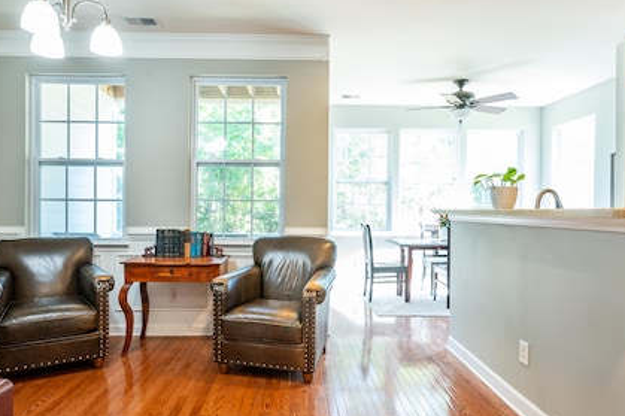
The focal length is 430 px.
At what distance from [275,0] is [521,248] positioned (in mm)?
2475

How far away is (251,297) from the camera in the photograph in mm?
3369

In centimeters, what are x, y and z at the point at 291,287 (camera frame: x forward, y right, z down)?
(346, -18, 65)

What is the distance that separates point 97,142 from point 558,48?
181 inches

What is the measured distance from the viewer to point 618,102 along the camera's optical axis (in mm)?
4203

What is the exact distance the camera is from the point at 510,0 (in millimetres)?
3314

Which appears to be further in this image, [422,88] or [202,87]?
[422,88]

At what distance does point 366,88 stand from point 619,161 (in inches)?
118

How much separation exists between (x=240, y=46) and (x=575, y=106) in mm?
4769

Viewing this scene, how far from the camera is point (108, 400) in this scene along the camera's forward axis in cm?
254

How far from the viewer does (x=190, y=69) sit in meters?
3.97

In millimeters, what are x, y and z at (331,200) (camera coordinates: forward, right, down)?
(6654, 290, -114)

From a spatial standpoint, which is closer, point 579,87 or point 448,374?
point 448,374

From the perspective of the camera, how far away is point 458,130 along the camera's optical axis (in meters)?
6.73

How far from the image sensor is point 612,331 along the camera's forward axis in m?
1.83

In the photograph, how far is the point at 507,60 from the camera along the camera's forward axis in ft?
15.4

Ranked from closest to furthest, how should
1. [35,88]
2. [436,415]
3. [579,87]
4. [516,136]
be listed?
[436,415] < [35,88] < [579,87] < [516,136]

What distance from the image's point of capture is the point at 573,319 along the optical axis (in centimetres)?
207

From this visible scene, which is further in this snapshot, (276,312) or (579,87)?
(579,87)

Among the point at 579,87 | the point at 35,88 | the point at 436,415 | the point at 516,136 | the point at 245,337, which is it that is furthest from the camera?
the point at 516,136

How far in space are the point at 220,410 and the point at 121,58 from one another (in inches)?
127

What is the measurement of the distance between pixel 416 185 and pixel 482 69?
218 centimetres

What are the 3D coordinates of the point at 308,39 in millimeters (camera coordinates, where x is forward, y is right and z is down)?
(3944, -49, -1551)
